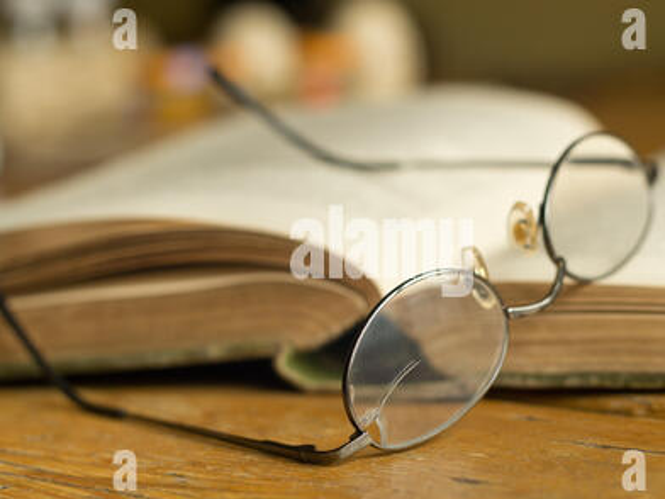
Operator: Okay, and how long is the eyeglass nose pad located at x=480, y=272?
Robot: 0.014 metres
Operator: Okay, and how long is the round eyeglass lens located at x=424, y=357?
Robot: 0.040 metres
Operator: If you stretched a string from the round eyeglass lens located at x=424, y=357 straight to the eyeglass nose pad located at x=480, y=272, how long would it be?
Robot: 0.022 metres
